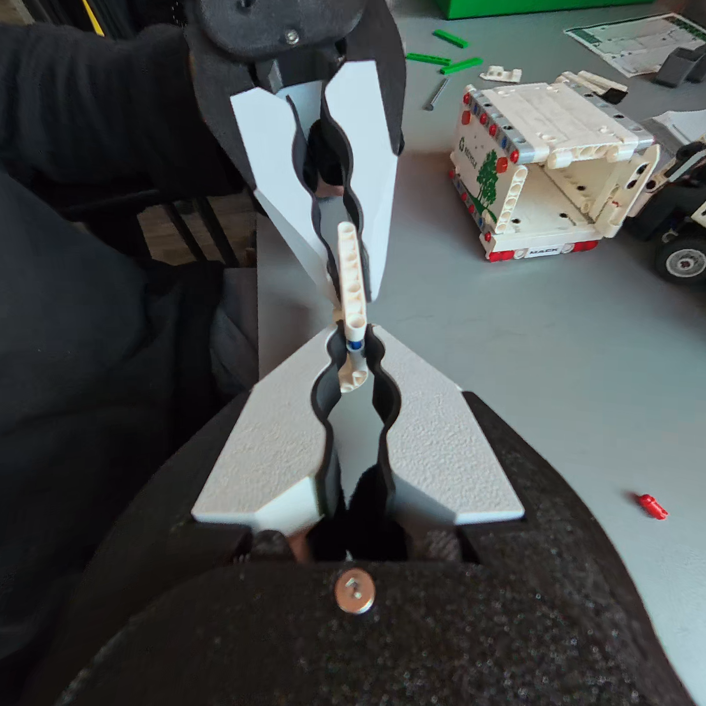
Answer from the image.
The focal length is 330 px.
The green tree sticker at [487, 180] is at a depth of 20.6cm.
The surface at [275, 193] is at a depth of 14.8cm.
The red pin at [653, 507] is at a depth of 13.9cm.
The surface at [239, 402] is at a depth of 9.2cm.
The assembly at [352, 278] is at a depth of 13.0cm.
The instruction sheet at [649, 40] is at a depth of 36.7cm.
